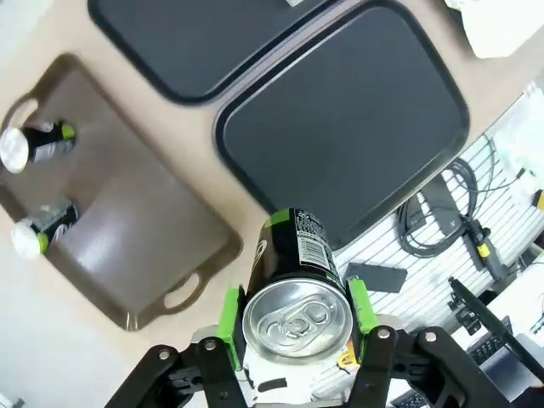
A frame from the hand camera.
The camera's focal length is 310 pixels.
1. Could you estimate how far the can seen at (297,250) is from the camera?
That's 151 millimeters.
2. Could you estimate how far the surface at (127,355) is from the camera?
That's 529 millimeters.
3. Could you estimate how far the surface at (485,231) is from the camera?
That's 652 millimeters.
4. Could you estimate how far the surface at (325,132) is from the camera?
That's 404 millimeters.
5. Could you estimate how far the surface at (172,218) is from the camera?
That's 428 millimeters.
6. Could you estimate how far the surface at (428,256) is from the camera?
That's 677 millimeters.
